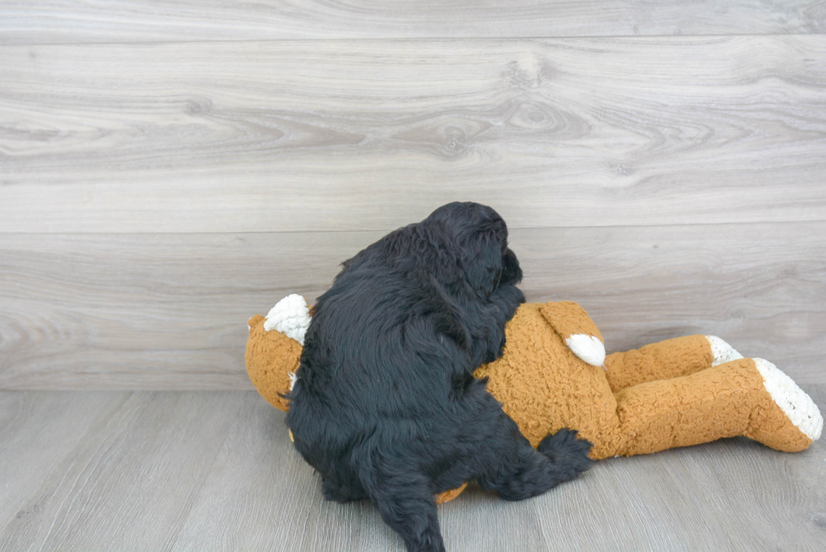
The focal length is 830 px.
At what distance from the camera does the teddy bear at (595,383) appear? Estimated at 84.3 cm.
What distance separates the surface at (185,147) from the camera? I'd estimate 96.8 cm.
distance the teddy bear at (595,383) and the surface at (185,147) 53.3 cm
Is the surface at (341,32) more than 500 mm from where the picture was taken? Yes.
